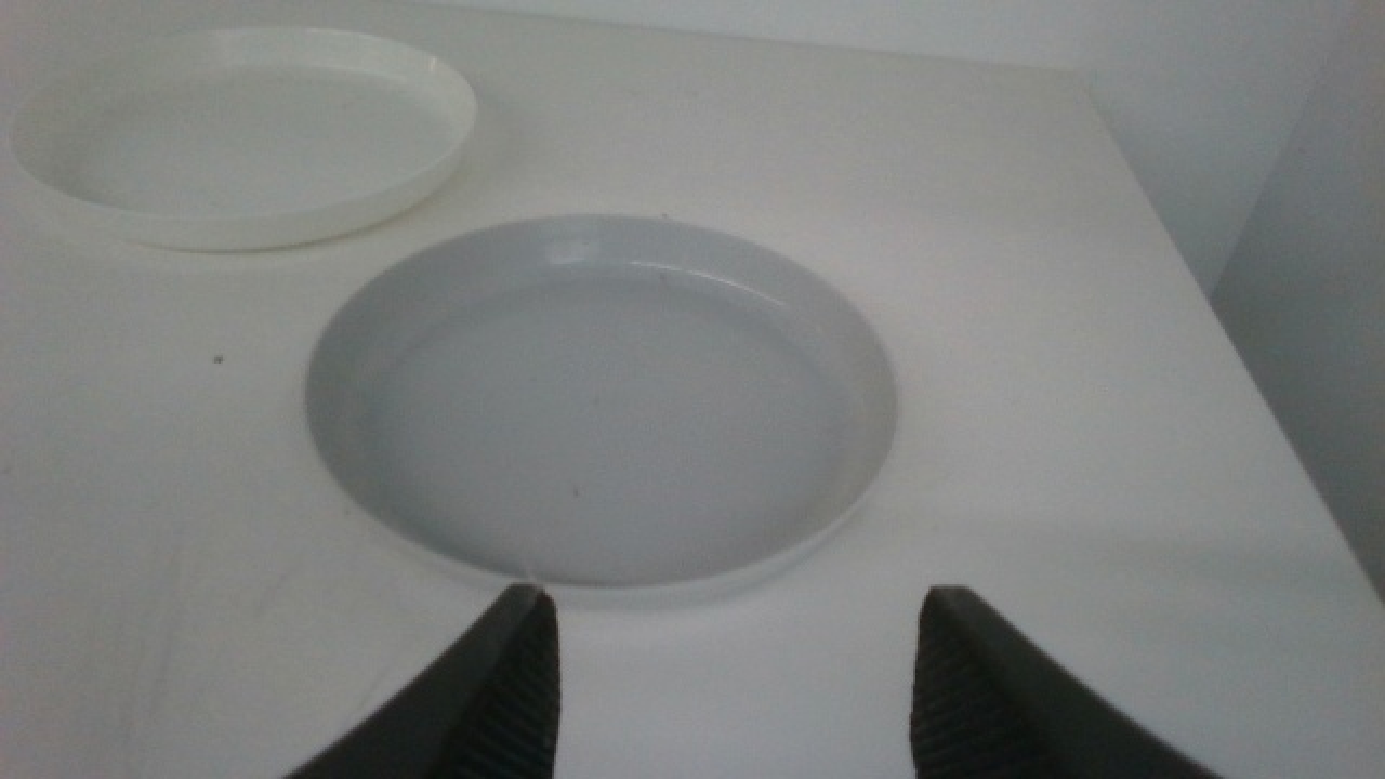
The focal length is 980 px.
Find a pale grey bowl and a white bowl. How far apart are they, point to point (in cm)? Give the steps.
Pale grey bowl: at (600, 401), depth ≈ 33.1 cm
White bowl: at (241, 133), depth ≈ 44.2 cm
Offset in the image plane ≈ 20.9 cm
Depth offset = 44.2 − 33.1 = 11.1 cm
Distance = √(offset in the image plane² + depth offset²) = √(20.9² + 11.1²) = 23.7 cm
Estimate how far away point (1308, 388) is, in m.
0.564
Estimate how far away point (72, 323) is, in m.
0.337
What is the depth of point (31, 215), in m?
0.381
